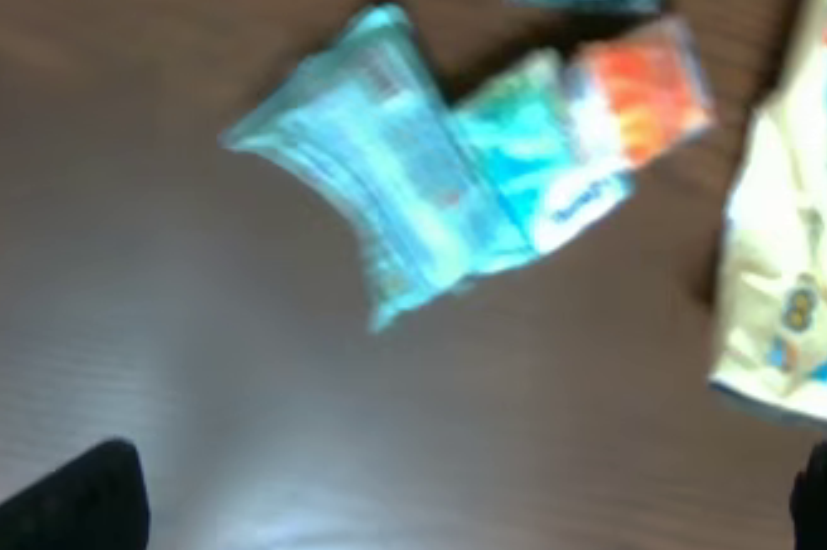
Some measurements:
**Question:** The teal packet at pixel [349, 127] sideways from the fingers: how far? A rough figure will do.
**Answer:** 4 centimetres left

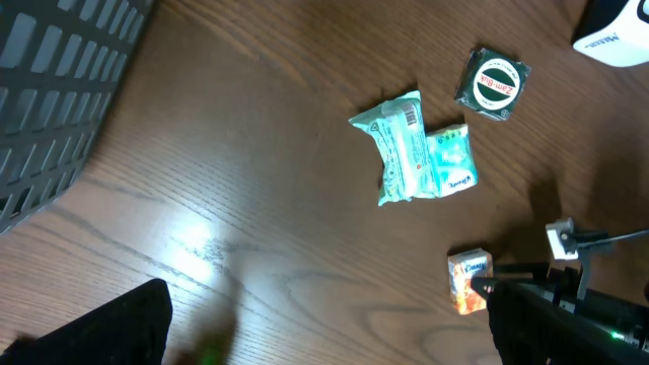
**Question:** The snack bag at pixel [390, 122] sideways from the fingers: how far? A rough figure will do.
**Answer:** 7 centimetres right

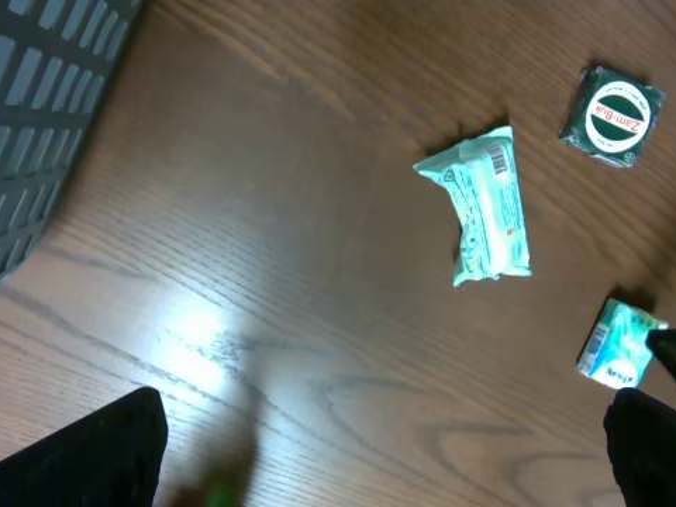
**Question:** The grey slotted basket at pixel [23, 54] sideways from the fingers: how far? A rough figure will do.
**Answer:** 16 centimetres left

